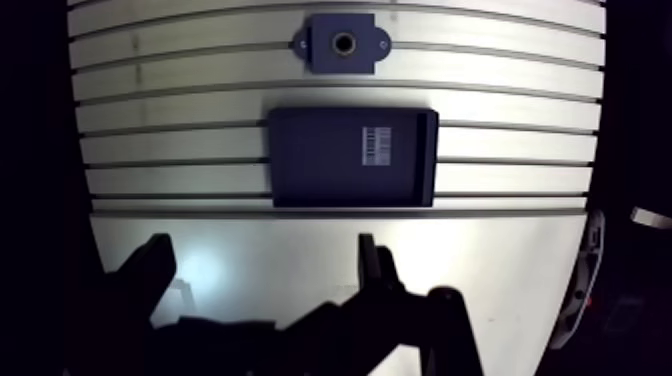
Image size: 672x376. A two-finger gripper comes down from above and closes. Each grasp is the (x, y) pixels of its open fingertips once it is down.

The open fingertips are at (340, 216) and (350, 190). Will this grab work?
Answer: Yes

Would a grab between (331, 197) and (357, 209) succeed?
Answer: No

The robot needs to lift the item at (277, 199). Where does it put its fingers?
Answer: [[353, 120], [354, 98]]

